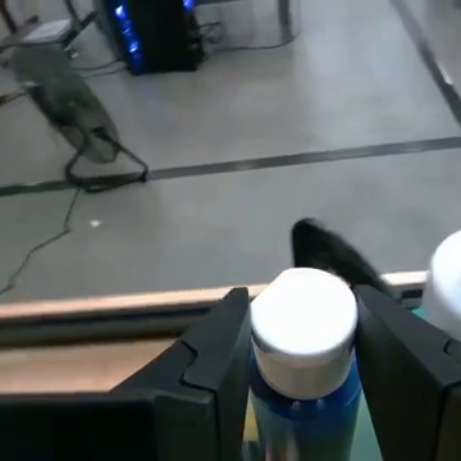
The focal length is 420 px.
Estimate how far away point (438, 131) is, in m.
1.828
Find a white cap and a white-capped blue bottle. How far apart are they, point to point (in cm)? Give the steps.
White cap: at (302, 309), depth: about 10.0 cm
White-capped blue bottle: at (305, 383), depth: about 9.9 cm
Difference across the image: about 1.8 cm
Depth difference = 10.0 - 9.9 = 0.1 cm
Straight-line distance = sqrt(difference across the image^2 + depth difference^2) = sqrt(1.8^2 + 0.1^2) = 1.8 cm
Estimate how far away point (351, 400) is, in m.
0.108
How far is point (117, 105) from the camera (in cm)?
237.5
